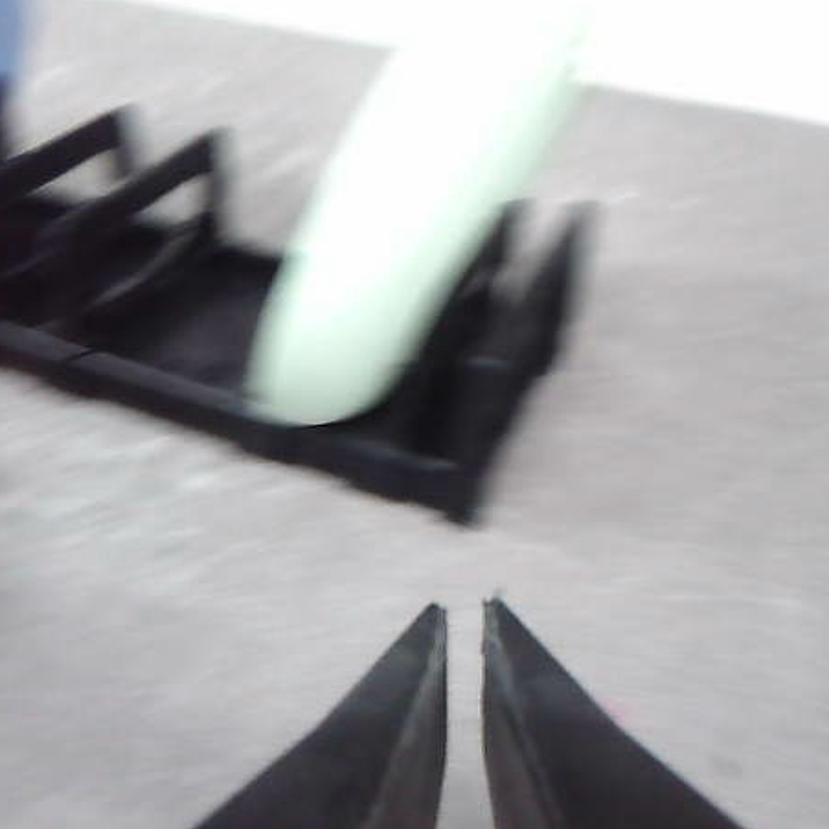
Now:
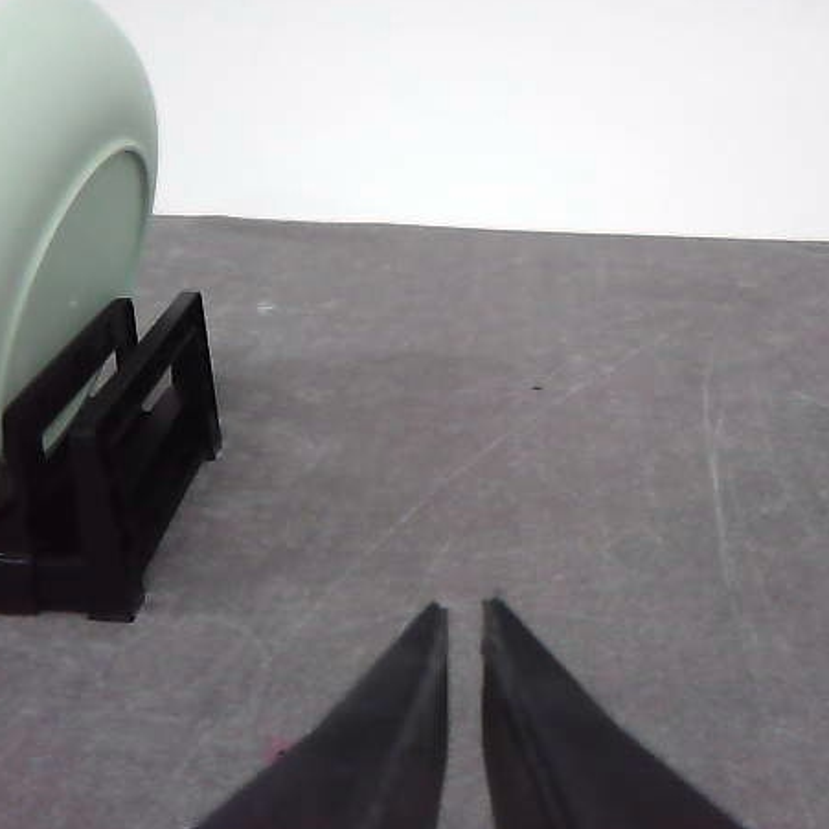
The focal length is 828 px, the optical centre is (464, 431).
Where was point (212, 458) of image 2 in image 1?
[558, 371]
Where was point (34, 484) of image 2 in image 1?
[419, 392]
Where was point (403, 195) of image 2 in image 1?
[791, 74]
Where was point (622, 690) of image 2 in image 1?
out of view
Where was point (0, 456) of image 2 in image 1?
[398, 365]
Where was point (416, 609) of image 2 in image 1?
[750, 596]
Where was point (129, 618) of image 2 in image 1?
[474, 528]
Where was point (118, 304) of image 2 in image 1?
[511, 211]
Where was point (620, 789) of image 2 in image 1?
on the gripper
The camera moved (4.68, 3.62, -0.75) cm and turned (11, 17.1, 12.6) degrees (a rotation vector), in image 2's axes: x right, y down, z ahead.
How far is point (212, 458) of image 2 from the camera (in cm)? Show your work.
Same point in image 1: (558, 371)
Lens distortion: small
Corrected for the turn = (558, 371) rotated by (-11, -17.1, -12.6) degrees = (312, 539)
Shift in x = 312 − 212 = 100 px
Pixels from centre = 312 − 464 = -152 px
Depth = (focal length × move right − pixels from centre × move ahead) ÷ shift = (828 × 4.68 − (-152) × (-0.75)) ÷ 100 = (3875.04 − 114) ÷ 100 = 3761.04 ÷ 100 = 37.6 cm
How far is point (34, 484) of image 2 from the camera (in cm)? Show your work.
Same point in image 1: (419, 392)
Lens distortion: small
Corrected for the turn = (419, 392) rotated by (-11, -17.1, -12.6) degrees = (169, 595)
Shift in x = 169 − 34 = 135 px
Pixels from centre = 169 − 464 = -295 px
Depth = (focal length × move right − pixels from centre × move ahead) ÷ shift = (828 × 4.68 − (-295) × (-0.75)) ÷ 135 = (3875.04 − 221.25) ÷ 135 = 3653.79 ÷ 135 = 27.1 cm
